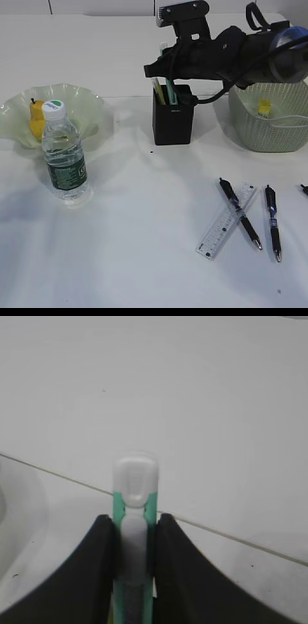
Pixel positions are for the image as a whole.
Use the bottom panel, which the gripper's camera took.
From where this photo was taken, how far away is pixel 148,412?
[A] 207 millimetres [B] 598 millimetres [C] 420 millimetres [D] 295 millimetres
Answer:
C
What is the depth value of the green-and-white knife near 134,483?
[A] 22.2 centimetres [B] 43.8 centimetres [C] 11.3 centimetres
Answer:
C
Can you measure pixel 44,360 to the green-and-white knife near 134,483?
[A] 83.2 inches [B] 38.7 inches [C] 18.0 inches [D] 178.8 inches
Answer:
C
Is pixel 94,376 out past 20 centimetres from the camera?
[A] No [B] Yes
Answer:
B
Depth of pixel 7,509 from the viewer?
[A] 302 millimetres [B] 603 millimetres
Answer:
A
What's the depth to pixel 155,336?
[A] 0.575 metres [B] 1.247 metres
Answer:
A
